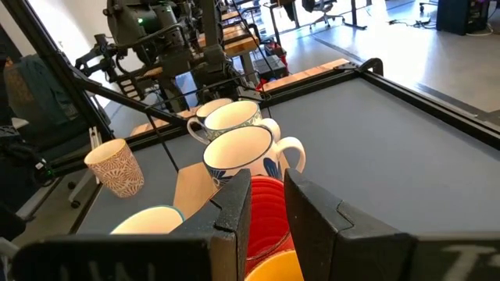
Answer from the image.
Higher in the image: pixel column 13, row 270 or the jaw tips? In the image, the jaw tips appear higher than pixel column 13, row 270.
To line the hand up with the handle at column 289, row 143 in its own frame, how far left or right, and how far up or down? The in-plane displacement from the gripper axis to the handle at column 289, row 143 amounts to 1.4 in to the right and 2.0 in down.
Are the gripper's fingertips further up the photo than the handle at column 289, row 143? No.
